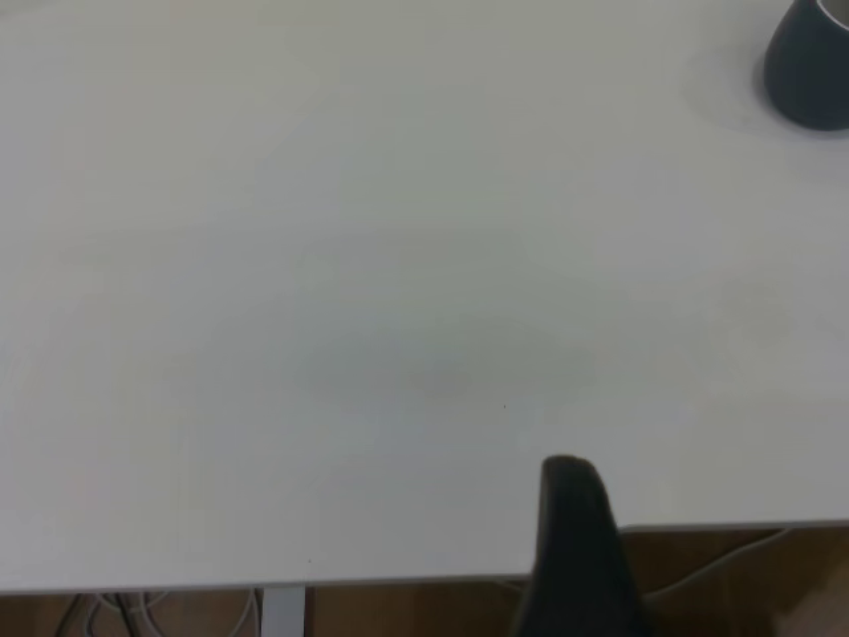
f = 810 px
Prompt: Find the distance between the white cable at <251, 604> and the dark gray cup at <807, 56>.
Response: 1032 mm

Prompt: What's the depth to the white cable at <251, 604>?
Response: 1208 mm

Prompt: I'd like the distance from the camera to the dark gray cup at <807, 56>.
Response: 525 mm

